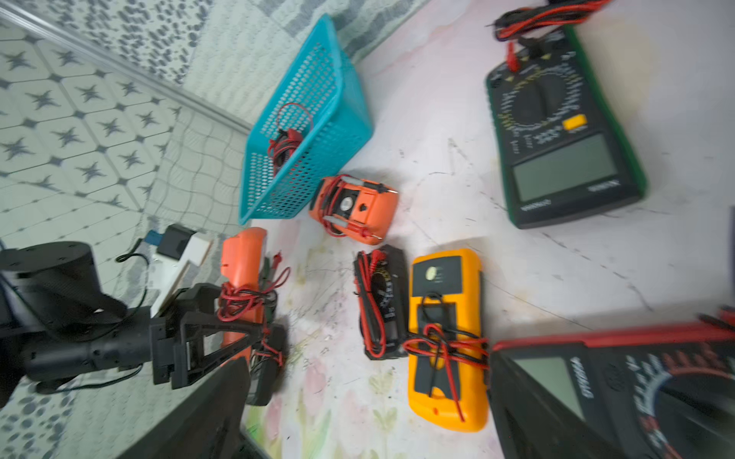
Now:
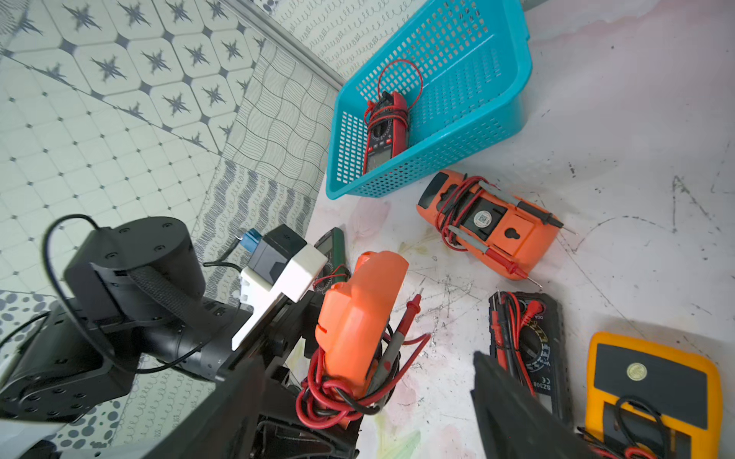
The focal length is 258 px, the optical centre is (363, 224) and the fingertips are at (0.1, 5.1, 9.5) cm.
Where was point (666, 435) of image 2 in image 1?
[446, 309]
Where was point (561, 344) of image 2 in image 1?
[403, 279]
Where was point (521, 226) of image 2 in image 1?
[367, 200]
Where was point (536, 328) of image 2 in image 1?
[384, 272]
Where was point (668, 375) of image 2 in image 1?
[445, 267]
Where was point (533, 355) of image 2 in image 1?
[382, 294]
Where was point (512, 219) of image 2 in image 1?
[362, 197]
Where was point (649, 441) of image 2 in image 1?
[438, 318]
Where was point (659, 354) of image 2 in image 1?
[440, 255]
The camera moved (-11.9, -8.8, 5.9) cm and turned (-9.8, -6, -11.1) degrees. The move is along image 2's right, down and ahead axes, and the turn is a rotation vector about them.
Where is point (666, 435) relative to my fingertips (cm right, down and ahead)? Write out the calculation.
In image 1: (446, 309)
Lens distortion: small
Corrected for the turn = (446, 309) rotated by (9.8, 6, 11.1) degrees = (458, 281)
Parallax in x = 458 - 666 = -208 px
Pixels from centre = 458 - 363 = 95 px
Depth = (focal length × move right - pixels from centre × move ahead) / parallax = (258 × (-11.9) - 95 × 5.9) / (-208) = (-3070.2 - 560.5) / (-208) = -3630.7 / (-208) = 17.5 cm
Right of the camera ≈ 20.6 cm
Down from the camera ≈ 13.4 cm
Offset = (right, down, depth) - fingertips = (20.6, 13.4, 17.5) - (0.1, 5.1, 9.5) = (20.5, 8.3, 8.0) cm
Would closing now pinch that exact spot? no
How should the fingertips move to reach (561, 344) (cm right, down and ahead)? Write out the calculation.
In image 1: (403, 279)
Lens distortion: small
Corrected for the turn = (403, 279) rotated by (9.8, 6, 11.1) degrees = (423, 244)
Parallax in x = 423 - 561 = -138 px
Pixels from centre = 423 - 363 = 60 px
Depth = (focal length × move right - pixels from centre × move ahead) / parallax = (258 × (-11.9) - 60 × 5.9) / (-138) = (-3070.2 - 354) / (-138) = -3424.2 / (-138) = 24.8 cm
Right of the camera ≈ 19.1 cm
Down from the camera ≈ 10.8 cm
Offset = (right, down, depth) - fingertips = (19.1, 10.8, 24.8) - (0.1, 5.1, 9.5) = (19.0, 5.7, 15.3) cm
Would closing now pinch that exact spot? no
